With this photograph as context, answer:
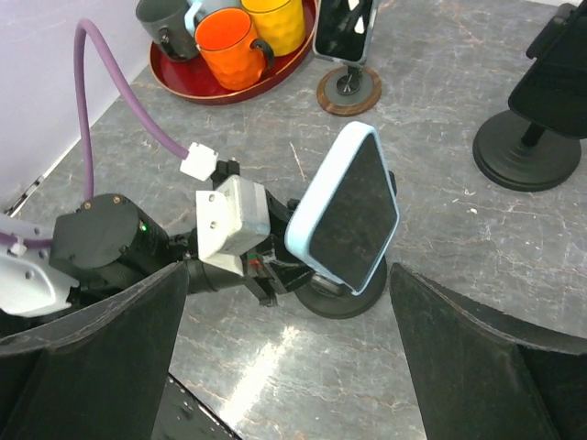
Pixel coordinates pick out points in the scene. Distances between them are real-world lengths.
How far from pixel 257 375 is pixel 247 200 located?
249 mm

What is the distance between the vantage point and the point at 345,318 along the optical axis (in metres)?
0.396

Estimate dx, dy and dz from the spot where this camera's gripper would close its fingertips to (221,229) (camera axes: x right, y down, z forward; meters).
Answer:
(-0.042, -0.015, 0.075)

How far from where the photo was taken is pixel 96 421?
8.2 cm

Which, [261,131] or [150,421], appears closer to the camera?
[150,421]

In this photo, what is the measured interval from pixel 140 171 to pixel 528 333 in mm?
565

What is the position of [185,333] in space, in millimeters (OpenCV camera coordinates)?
(-129, 136, 433)

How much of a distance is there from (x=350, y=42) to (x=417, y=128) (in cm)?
14.0

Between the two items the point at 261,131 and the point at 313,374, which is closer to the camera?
the point at 313,374

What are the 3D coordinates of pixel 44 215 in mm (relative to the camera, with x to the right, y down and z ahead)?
(-391, -8, 561)

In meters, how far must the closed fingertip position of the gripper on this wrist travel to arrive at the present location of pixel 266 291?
0.177

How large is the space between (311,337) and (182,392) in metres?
0.159

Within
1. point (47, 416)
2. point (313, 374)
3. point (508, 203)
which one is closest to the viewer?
point (47, 416)

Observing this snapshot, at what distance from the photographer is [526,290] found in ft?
1.214

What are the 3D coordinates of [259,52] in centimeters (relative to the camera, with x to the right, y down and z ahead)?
(-4.9, -25.0, 52.9)

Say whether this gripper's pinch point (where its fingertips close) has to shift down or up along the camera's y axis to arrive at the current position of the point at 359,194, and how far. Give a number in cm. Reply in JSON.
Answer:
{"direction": "up", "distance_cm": 3.5}

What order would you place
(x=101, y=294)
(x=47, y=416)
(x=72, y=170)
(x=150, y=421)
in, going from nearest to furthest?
(x=47, y=416) < (x=150, y=421) < (x=101, y=294) < (x=72, y=170)

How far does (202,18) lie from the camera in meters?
0.528

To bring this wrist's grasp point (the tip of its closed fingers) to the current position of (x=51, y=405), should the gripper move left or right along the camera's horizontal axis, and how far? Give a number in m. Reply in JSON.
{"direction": "left", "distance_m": 0.043}

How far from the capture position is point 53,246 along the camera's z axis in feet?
0.807

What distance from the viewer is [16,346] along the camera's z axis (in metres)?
0.070

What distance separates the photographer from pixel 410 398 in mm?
354

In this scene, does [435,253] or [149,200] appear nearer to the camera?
[435,253]

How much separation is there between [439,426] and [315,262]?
9.8 centimetres

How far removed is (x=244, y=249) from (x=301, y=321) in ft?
0.621

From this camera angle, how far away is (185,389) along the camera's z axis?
0.409 metres

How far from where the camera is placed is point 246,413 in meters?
0.382
